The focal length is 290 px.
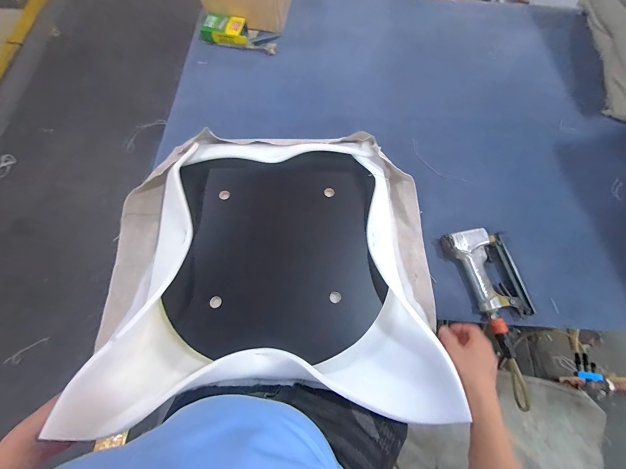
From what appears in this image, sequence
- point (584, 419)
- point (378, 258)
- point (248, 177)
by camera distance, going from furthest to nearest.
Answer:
point (584, 419) → point (248, 177) → point (378, 258)

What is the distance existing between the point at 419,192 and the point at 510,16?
27.12 inches

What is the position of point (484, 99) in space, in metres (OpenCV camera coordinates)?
(0.466, -0.366, 0.786)

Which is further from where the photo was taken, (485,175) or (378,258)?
(485,175)

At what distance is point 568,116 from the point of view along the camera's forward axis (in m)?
0.752

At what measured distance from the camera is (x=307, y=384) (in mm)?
514

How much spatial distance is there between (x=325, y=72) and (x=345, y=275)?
57.5 cm

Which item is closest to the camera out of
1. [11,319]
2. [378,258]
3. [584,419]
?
[378,258]

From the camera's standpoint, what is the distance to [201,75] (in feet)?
2.620

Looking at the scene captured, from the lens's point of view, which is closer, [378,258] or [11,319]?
[378,258]

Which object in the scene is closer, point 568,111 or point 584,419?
point 568,111

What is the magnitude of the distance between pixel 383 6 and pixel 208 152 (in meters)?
0.705

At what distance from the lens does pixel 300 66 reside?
0.810 meters

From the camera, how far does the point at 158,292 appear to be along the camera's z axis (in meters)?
0.510

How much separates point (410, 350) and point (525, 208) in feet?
1.553

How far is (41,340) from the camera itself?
4.316 feet

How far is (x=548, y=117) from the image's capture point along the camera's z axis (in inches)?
29.87

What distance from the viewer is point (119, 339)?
1.520ft

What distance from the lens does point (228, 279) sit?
0.567 m

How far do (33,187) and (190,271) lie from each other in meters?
1.327

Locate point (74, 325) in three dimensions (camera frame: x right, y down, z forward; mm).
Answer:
(-1090, 416, 1384)

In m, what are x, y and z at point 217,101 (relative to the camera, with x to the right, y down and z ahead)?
(-0.248, -0.349, 0.780)
